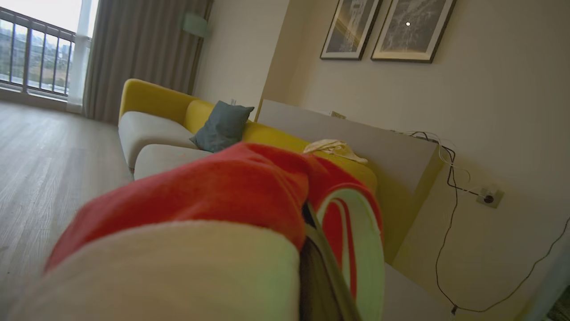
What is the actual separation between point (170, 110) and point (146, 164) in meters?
1.505

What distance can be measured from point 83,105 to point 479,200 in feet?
12.577

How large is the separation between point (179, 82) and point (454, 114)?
130.29 inches

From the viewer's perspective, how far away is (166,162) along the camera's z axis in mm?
1147

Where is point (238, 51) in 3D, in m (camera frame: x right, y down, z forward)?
(-0.520, -1.215, 2.467)

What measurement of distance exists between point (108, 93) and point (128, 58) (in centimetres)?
52.2

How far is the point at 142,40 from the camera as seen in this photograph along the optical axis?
2.772 metres

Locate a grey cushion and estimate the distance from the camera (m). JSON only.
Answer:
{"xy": [223, 125], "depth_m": 1.589}

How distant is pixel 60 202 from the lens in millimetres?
1096

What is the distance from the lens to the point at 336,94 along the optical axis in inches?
69.58

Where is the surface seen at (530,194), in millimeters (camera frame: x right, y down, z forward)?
(1078, 151, 923)

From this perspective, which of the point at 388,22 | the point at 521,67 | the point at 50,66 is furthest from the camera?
the point at 50,66

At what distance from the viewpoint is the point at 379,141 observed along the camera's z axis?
114.8 centimetres

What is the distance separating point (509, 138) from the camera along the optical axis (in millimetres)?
1006

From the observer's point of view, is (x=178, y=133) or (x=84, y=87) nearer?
(x=178, y=133)

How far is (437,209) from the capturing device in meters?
1.141

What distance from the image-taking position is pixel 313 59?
1986 millimetres

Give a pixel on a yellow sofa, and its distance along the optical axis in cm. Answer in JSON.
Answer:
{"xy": [152, 98], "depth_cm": 235.7}

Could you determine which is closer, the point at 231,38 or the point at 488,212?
the point at 488,212
